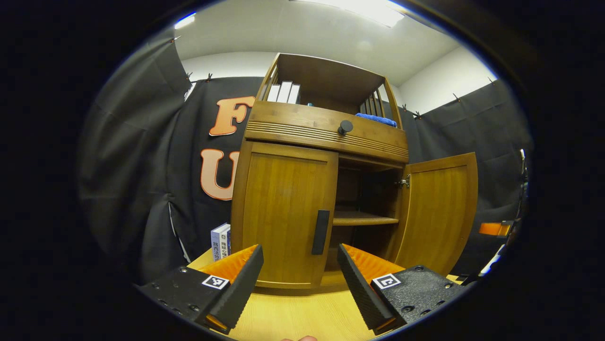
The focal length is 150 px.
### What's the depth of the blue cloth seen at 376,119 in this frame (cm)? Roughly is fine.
The camera is 48 centimetres from the blue cloth seen at 376,119.

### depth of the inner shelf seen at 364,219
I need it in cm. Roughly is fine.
It's 45 centimetres away.

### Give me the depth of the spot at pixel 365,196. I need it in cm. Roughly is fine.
Roughly 69 centimetres from the viewpoint.

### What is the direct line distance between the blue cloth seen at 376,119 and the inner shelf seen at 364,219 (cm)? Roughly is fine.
Roughly 40 centimetres in a straight line.

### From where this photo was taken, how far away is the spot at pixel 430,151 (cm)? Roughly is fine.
About 83 centimetres.

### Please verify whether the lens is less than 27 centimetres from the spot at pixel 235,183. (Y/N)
N

